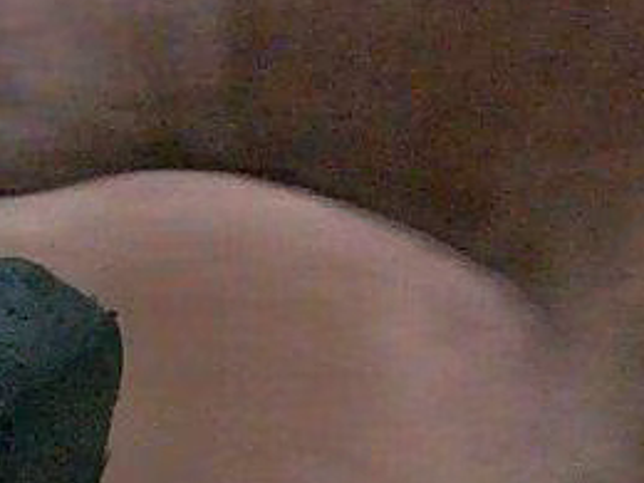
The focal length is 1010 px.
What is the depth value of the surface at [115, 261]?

32.5 inches

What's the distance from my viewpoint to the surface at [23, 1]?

35.2 inches

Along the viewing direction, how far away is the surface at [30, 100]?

36.2 inches

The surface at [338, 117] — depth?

35.6 inches

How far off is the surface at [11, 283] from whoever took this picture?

3.6 inches

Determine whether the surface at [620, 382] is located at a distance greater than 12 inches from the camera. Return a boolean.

true

